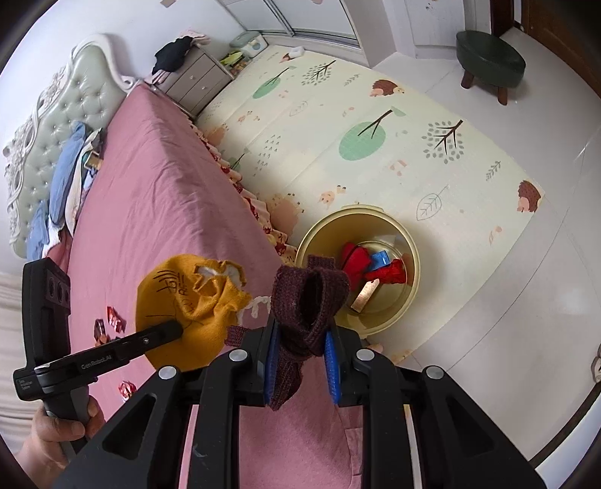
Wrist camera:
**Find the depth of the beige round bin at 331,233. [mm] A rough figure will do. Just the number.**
593

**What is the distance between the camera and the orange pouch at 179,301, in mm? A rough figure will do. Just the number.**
175

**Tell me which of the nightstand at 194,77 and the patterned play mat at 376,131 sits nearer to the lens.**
patterned play mat

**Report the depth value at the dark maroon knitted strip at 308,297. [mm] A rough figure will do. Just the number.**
104

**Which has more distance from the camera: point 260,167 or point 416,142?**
point 260,167

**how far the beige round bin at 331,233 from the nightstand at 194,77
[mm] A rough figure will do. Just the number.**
1486

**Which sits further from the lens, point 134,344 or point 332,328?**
point 134,344

